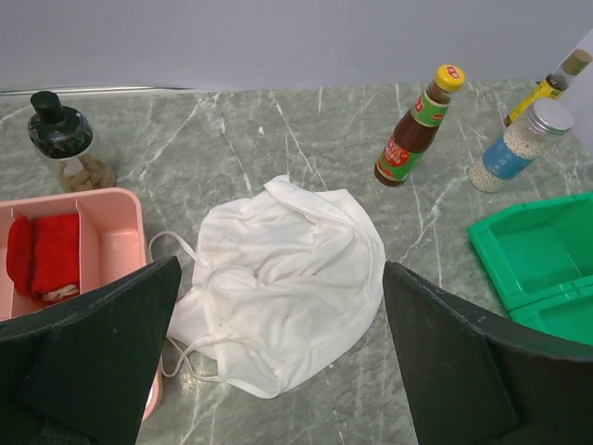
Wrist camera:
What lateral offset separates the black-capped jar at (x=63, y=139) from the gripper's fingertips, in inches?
Close to 9.5 inches left.
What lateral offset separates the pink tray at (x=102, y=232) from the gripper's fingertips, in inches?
Close to 9.1 inches left.
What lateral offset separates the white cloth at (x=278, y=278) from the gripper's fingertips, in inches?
Close to 0.6 inches left.
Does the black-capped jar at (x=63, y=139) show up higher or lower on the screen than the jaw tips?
The black-capped jar at (x=63, y=139) is higher in the shot.
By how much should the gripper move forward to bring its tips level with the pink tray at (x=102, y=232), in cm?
That'd be 18.8 centimetres.
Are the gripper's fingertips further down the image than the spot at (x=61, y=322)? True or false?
False.
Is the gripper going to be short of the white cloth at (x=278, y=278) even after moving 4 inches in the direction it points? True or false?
True
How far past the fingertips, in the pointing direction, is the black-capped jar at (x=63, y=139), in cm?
Approx. 22.6 centimetres.
